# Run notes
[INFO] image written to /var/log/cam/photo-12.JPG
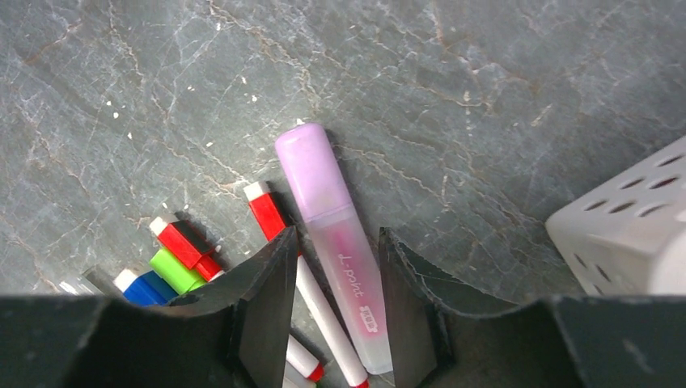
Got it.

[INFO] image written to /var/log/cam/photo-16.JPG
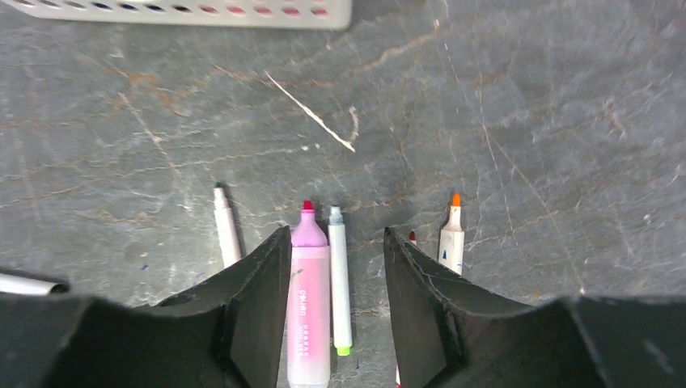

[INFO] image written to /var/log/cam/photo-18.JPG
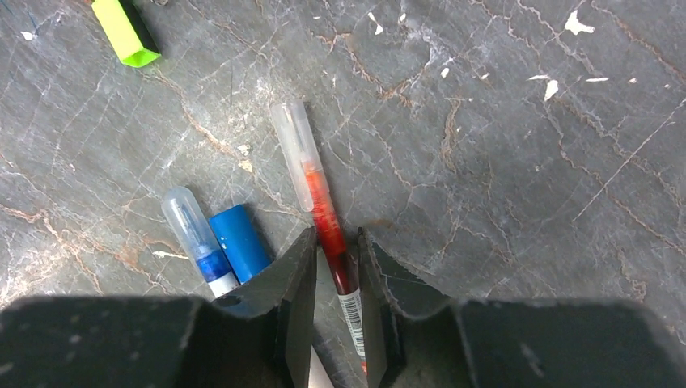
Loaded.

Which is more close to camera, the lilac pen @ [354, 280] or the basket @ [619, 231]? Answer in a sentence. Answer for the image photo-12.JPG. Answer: Between the lilac pen @ [354, 280] and the basket @ [619, 231], the lens is nearest to the basket.
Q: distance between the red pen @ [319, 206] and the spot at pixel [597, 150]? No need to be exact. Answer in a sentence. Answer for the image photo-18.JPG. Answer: A string stretched from the red pen @ [319, 206] to the spot at pixel [597, 150] would measure 11 centimeters.
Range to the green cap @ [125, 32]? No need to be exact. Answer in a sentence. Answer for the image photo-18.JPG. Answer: Looking through the camera, the green cap @ [125, 32] is about 14 centimeters away.
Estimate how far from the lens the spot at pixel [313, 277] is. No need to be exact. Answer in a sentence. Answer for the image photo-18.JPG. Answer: The picture puts the spot at pixel [313, 277] at a depth of 11 centimeters.
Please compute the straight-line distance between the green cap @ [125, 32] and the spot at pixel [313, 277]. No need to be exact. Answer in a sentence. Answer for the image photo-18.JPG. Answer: The actual distance between the green cap @ [125, 32] and the spot at pixel [313, 277] is close to 12 centimeters.
